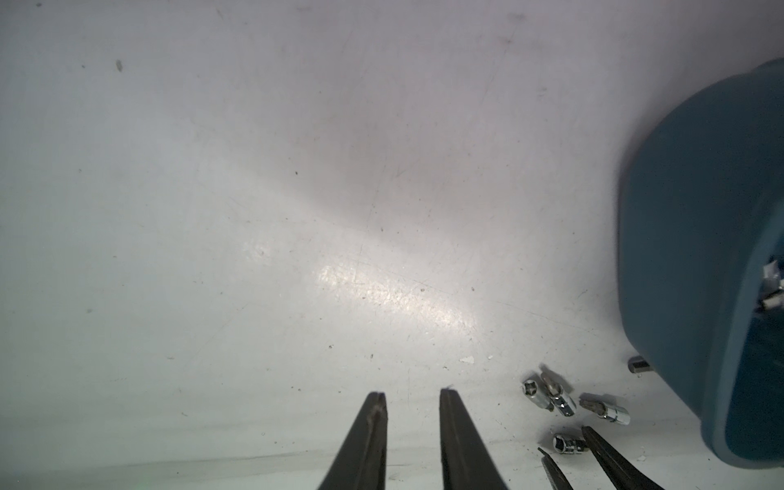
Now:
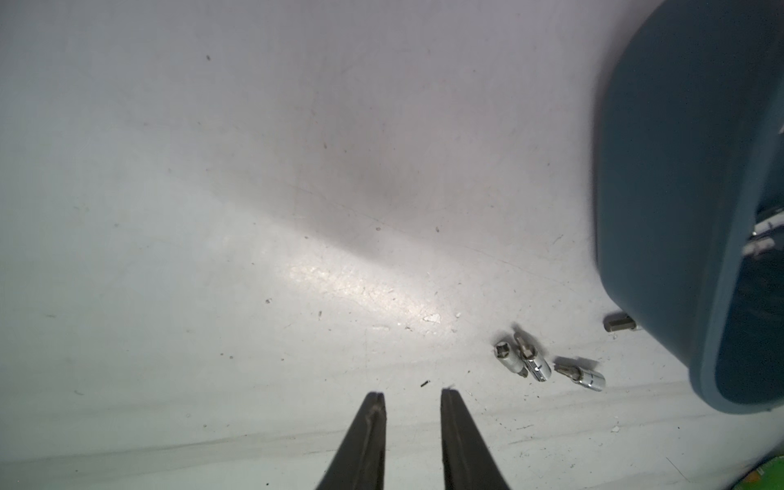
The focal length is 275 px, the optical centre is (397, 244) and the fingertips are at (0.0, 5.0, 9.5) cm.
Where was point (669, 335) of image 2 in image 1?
[682, 387]
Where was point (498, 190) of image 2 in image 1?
[527, 256]
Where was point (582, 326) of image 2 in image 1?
[606, 366]
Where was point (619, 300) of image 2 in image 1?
[639, 347]
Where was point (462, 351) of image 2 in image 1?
[493, 387]
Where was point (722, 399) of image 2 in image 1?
[730, 454]
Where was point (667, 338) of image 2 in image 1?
[681, 390]
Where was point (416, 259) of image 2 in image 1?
[454, 313]
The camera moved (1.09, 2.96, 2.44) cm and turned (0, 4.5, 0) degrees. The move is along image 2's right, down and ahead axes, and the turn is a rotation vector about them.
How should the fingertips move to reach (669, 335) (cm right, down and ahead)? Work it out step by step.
In image 1: (682, 387)
Lens distortion: small, but non-square pixels can throw off triangulation
Depth ~ 11.3 cm
Right of the camera ~ 11.2 cm
Down from the camera ~ 3.5 cm
From the fingertips = (right, down, depth) - fingertips = (11.2, 3.5, 11.3) - (0.0, 5.0, 9.5) = (11.2, -1.5, 1.8) cm
Between the fingers? no
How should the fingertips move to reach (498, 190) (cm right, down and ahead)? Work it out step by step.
In image 1: (527, 256)
Lens distortion: small
Corrected for the turn = (527, 256) rotated by (0, -4.5, 0) degrees = (501, 256)
Parallax in y = 256 - 190 = 66 px
Pixels from centre = 256 - 244 = 12 px
Depth = (focal length * move down - pixels from centre * move ahead) / parallax = (275 * 2.96 - 12 * 2.44) / 66 = (814 - 29.28) / 66 = 784.72 / 66 = 11.9 cm
Right of the camera = (x - centre x) * depth / focal length = (498 - 397) * 11.9 / 275 = 4.4 cm
Down from the camera = (y - centre y) * depth / focal length = (190 - 244) * 11.9 / 275 = -2.3 cm
From the fingertips = (right, down, depth) - fingertips = (4.4, -2.3, 11.9) - (0.0, 5.0, 9.5) = (4.4, -7.3, 2.4) cm
Between the fingers? no
